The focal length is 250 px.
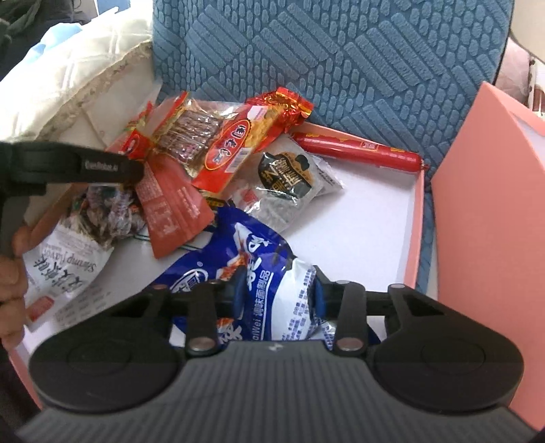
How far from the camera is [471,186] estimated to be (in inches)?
5.13

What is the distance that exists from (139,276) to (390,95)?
0.24 metres

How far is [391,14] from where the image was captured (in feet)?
0.43

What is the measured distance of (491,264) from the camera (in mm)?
94

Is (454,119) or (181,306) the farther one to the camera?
(454,119)

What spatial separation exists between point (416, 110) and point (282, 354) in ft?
0.67

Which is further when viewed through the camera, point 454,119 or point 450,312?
point 454,119

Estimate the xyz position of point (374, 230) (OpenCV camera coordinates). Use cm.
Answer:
(7.6, 1.5, 18.4)

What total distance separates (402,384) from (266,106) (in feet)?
0.68

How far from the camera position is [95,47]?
17.3 centimetres

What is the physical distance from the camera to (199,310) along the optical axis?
0.07 metres

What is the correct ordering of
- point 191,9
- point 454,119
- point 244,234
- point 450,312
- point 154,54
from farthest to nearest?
point 154,54, point 191,9, point 454,119, point 244,234, point 450,312

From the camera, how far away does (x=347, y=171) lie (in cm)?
22.1

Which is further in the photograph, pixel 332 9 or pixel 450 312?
pixel 332 9

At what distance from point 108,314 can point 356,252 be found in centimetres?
15.8

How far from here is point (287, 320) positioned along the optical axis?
100 millimetres

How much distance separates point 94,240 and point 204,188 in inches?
3.76

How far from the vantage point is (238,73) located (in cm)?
22.4

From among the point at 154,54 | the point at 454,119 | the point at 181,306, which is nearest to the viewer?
the point at 181,306

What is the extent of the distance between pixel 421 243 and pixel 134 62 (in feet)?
1.07

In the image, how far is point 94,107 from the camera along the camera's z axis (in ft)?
0.61

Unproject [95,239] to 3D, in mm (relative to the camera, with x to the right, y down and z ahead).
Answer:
(-137, 22, 155)

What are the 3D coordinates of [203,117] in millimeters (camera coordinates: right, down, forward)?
(-66, -85, 214)
